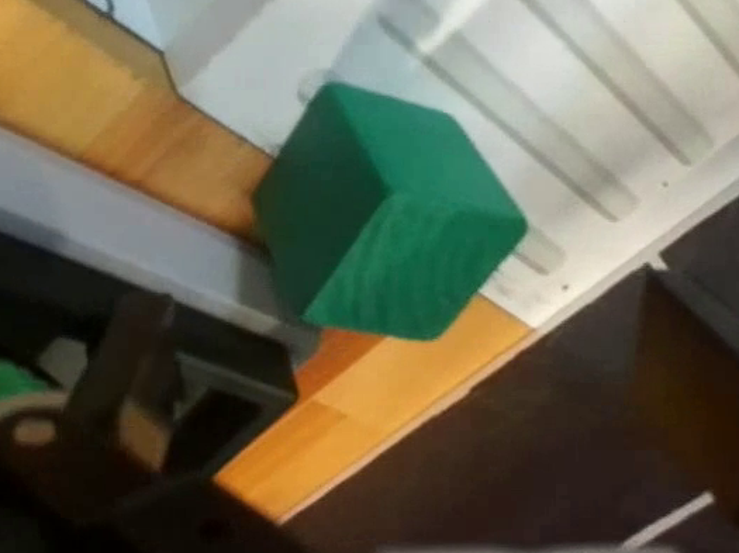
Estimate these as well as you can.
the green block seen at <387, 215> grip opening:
39 millimeters
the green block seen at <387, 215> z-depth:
152 millimeters
